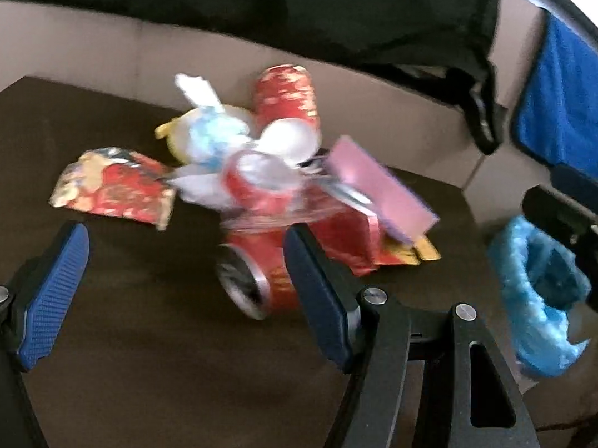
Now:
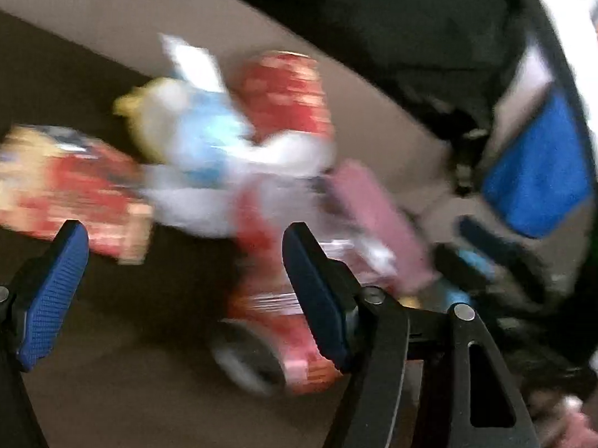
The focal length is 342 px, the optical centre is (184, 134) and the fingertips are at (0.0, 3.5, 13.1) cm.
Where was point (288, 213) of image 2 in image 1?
[273, 181]
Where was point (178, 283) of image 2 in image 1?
[194, 239]
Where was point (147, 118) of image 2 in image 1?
[175, 134]
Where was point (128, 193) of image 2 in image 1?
[159, 183]
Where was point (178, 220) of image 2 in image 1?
[191, 196]
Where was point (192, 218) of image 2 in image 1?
[202, 194]
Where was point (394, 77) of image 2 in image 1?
[380, 60]
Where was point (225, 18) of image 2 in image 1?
[228, 53]
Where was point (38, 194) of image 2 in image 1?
[97, 188]
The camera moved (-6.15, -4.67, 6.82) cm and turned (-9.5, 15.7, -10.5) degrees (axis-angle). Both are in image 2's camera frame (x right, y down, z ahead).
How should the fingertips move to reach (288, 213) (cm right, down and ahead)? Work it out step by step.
In image 1: (273, 181)
Lens distortion: small
With the camera's turn undone = (273, 181) rotated by (9.5, -15.7, 10.5) degrees = (173, 130)
Shift in x = 173 - 288 = -115 px
Pixels from centre = 173 - 184 = -11 px
Depth = (focal length * move right - pixels from centre * move ahead) / shift = (342 * (-6.15) - (-11) * 6.82) / (-115) = (-2103.3 - (-75.02)) / (-115) = -2028.28 / (-115) = 17.6 cm
Right of the camera: about 5.6 cm
Down from the camera: about 4.3 cm
Offset = (right, down, depth) - fingertips = (5.6, 4.3, 17.6) - (0.0, 3.5, 13.1) = (5.6, 0.8, 4.5) cm
Is that point where the fingertips would close? no
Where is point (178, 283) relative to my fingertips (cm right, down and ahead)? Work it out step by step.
In image 1: (194, 239)
Lens distortion: small
With the camera's turn undone = (194, 239) rotated by (9.5, -15.7, 10.5) degrees = (86, 173)
Shift in y = 173 - 283 = -110 px
Pixels from centre = 173 - 134 = 39 px
Depth = (focal length * move down - pixels from centre * move ahead) / shift = (342 * (-4.67) - 39 * 6.82) / (-110) = (-1597.14 - 265.98) / (-110) = -1863.12 / (-110) = 16.9 cm
Right of the camera: about -0.3 cm
Down from the camera: about 8.0 cm
Offset = (right, down, depth) - fingertips = (-0.3, 8.0, 16.9) - (0.0, 3.5, 13.1) = (-0.3, 4.5, 3.8) cm
Is that point where the fingertips would close? no
